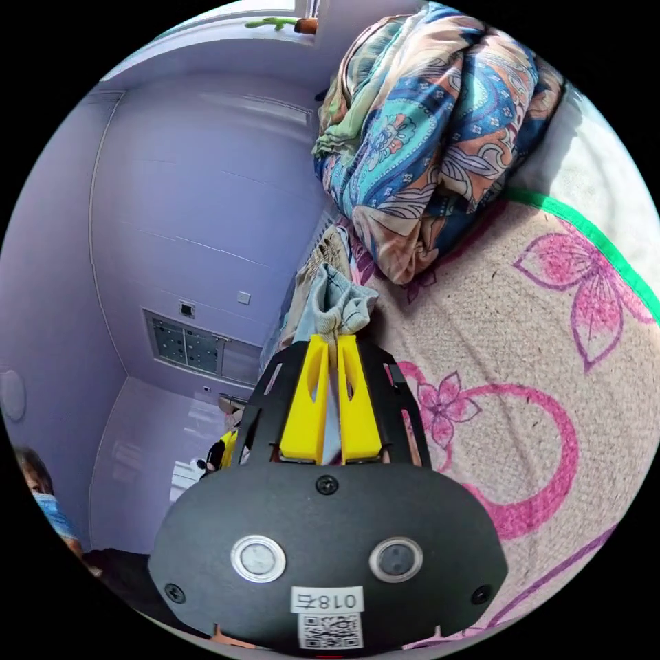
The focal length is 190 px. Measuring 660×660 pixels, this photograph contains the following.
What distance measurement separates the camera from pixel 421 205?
0.436 feet

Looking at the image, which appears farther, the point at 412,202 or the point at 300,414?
the point at 412,202

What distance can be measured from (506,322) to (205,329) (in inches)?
80.03

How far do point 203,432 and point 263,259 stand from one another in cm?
254.4

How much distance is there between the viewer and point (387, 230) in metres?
0.159

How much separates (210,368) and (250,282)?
1.356m

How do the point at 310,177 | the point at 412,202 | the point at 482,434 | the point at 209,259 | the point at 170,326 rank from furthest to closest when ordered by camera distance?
1. the point at 170,326
2. the point at 209,259
3. the point at 310,177
4. the point at 412,202
5. the point at 482,434

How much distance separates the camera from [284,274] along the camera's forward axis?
52.63 inches

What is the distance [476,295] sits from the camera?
13.6 centimetres

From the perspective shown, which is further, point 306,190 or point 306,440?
point 306,190

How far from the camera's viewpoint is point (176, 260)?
1.140 m

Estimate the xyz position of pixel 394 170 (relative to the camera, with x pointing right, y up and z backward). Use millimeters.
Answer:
(52, 138, -121)

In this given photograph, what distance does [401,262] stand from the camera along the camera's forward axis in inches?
6.86

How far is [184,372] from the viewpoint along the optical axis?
2052 millimetres

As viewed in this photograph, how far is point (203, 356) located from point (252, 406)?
7.621 ft

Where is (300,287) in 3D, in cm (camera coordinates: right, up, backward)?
(-9.1, 13.8, -52.3)

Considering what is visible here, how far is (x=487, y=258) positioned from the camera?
0.128 metres

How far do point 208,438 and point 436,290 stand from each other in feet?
10.295

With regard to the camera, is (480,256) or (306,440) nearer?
(306,440)

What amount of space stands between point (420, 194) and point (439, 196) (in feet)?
0.090

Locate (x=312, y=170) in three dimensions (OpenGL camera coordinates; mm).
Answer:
(-118, 974, -881)

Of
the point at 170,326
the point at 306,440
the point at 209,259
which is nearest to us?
the point at 306,440

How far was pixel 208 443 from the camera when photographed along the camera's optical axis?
2.205 metres
